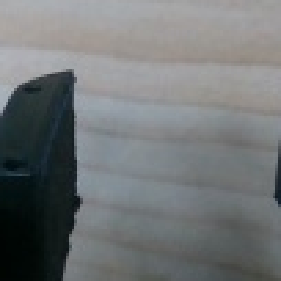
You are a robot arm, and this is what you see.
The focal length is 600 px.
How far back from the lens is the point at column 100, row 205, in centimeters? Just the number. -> 12.8
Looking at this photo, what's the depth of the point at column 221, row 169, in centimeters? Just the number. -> 13.0
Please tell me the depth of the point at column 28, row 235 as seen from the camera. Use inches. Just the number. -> 2.9
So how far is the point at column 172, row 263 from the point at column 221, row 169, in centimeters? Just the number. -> 2.3
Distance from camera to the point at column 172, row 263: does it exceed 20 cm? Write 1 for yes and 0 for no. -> 0
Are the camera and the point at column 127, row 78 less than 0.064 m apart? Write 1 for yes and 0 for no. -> 0
